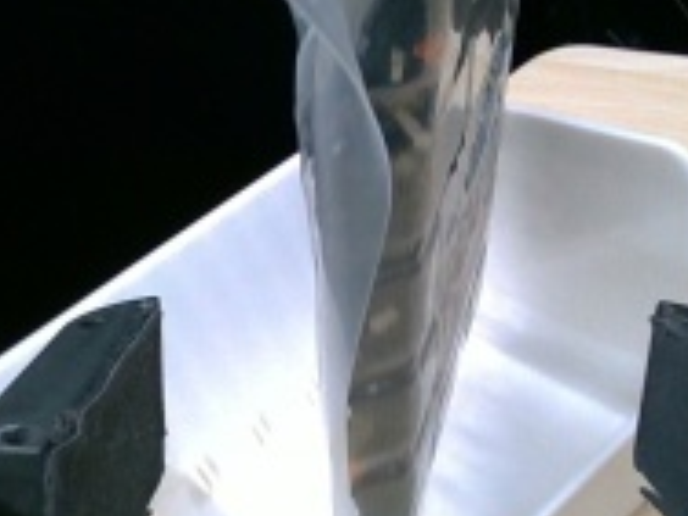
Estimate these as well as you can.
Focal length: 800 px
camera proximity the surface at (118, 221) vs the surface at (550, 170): surface at (550, 170)
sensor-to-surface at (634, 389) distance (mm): 267
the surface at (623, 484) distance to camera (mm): 214
